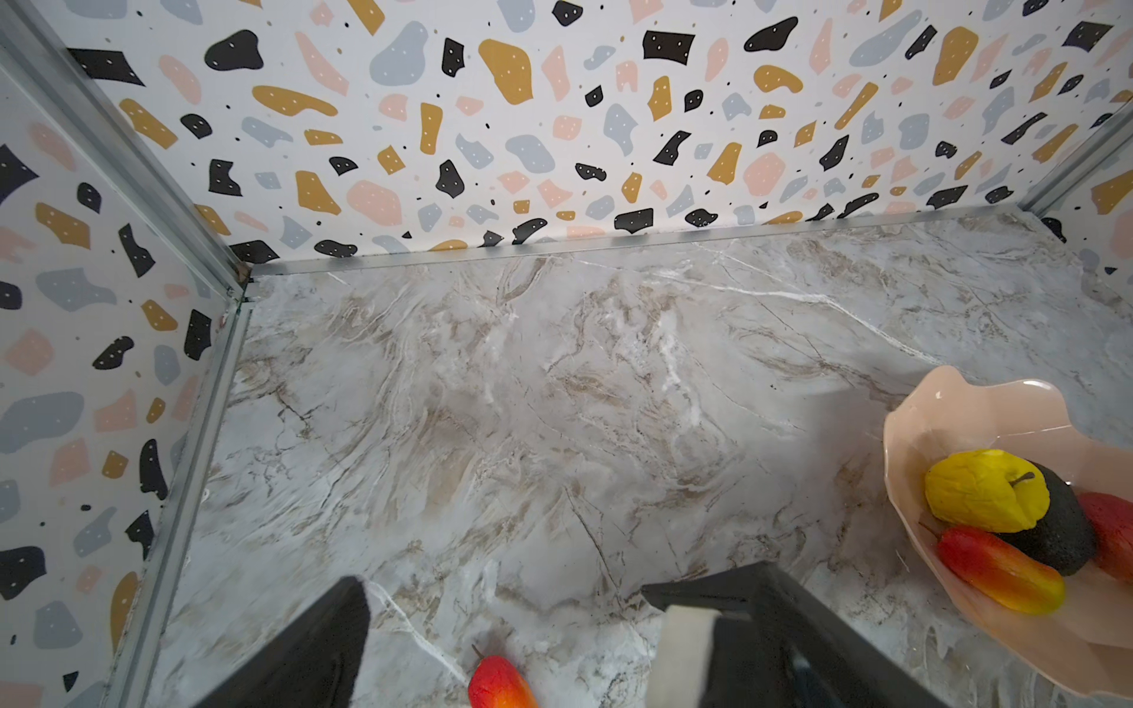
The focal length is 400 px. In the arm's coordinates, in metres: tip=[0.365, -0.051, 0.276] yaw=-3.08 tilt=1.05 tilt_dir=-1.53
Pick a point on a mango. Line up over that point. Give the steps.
Mango: at (989, 564)
Going straight down, the gripper lands at: (542, 637)
Error right in the image ≈ 0.352 m
Error up in the image ≈ 0.042 m
Image right, in the arm's axes = (cos(yaw), sin(yaw)) = (cos(-3.08), sin(-3.08)) = (-0.998, -0.062)
Image up, in the arm's axes = (-sin(yaw), cos(yaw)) = (0.062, -0.998)
Move = error right × image right + error up × image up = 0.352 × (-0.998, -0.062) + 0.042 × (0.062, -0.998) = (-0.349, -0.064) m
Goal = tip + move = (0.365, -0.051) + (-0.349, -0.064) = (0.016, -0.115) m
Distance to move = √((-0.349)² + (-0.064)²) = 0.355 m
Lined up already (within 0.02 m)? 0.355 ≥ 0.02, so no
